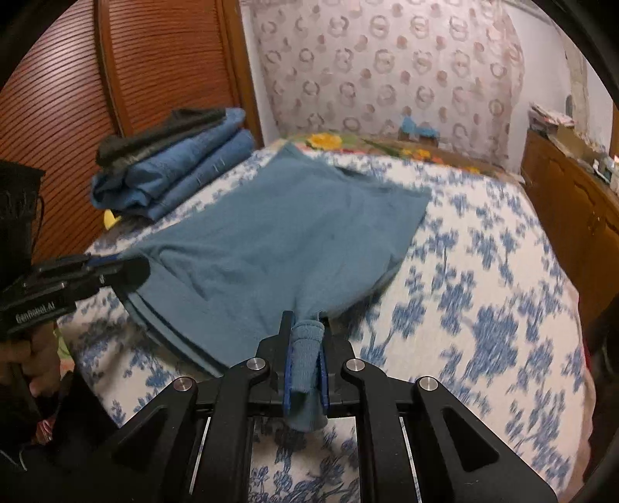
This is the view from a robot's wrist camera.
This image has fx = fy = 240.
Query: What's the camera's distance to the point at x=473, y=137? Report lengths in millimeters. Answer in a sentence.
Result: From the viewpoint of this photo, the point at x=473, y=137 is 1373mm away.
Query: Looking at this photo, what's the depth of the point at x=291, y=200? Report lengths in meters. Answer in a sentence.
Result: The point at x=291, y=200 lies at roughly 0.27m from the camera.
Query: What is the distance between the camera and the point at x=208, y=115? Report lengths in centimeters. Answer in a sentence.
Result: The camera sees the point at x=208, y=115 at a depth of 33cm.
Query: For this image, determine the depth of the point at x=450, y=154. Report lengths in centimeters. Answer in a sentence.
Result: Seen from the camera, the point at x=450, y=154 lies at a depth of 108cm.
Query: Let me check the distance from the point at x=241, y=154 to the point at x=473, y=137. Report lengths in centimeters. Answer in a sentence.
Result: The vector from the point at x=241, y=154 to the point at x=473, y=137 has a length of 193cm.
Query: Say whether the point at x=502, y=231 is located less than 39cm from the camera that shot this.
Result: yep
